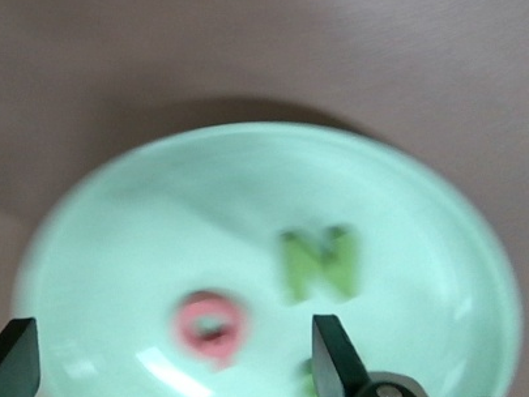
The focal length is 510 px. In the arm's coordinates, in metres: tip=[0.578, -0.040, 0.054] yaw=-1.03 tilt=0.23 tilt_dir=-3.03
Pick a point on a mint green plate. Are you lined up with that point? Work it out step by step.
Mint green plate: pixel (186, 217)
Going straight down, the gripper lands at: (194, 239)
Error right in the image ~ -0.004 m
Error up in the image ~ 0.011 m
Image right, in the arm's axes = (cos(yaw), sin(yaw)) = (cos(-1.03), sin(-1.03)) = (0.515, -0.857)
Image up, in the arm's axes = (-sin(yaw), cos(yaw)) = (0.857, 0.515)
Move = error right * image right + error up * image up = -0.004 * (0.515, -0.857) + 0.011 * (0.857, 0.515) = (0.007, 0.009) m
Goal = tip + move = (0.578, -0.040) + (0.007, 0.009) = (0.585, -0.031) m
Length of the move = sqrt(0.007**2 + 0.009**2) = 0.011 m
Lined up (within 0.02 m)? 0.011 < 0.02, so yes
